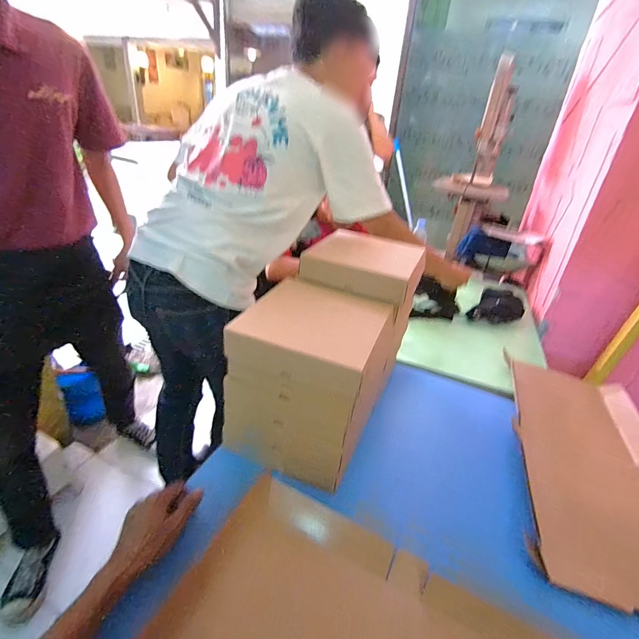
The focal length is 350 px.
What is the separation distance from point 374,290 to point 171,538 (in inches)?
19.89

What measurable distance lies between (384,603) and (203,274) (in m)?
0.671

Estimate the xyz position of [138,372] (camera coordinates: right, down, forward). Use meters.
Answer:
(-1.042, 0.298, 2.090)

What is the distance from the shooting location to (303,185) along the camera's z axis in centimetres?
79.9

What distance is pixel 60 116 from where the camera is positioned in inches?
31.29

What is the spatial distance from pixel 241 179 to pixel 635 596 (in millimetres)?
972

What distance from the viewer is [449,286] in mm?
1076

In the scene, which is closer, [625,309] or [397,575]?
[397,575]

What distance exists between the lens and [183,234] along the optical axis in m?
0.798

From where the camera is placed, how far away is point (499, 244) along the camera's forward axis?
1479 mm

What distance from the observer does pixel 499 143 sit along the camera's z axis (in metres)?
1.734

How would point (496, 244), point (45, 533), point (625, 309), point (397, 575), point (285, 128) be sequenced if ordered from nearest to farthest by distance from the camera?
point (397, 575) < point (285, 128) < point (625, 309) < point (45, 533) < point (496, 244)

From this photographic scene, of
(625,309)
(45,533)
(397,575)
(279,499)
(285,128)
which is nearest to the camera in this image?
(397,575)

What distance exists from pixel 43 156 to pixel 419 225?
1.212m

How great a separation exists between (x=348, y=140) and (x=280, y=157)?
0.514 feet

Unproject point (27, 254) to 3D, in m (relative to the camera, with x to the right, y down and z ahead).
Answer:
(-0.762, -0.173, 0.944)

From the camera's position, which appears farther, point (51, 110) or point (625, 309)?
point (625, 309)

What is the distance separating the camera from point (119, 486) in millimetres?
1484

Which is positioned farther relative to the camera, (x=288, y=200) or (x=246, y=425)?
(x=288, y=200)

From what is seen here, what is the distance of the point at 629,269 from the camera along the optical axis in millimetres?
1010

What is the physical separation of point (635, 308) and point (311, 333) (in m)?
1.038

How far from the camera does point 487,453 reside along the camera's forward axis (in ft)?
2.414

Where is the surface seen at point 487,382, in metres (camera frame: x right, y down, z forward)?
(0.450, 0.164, 0.936)
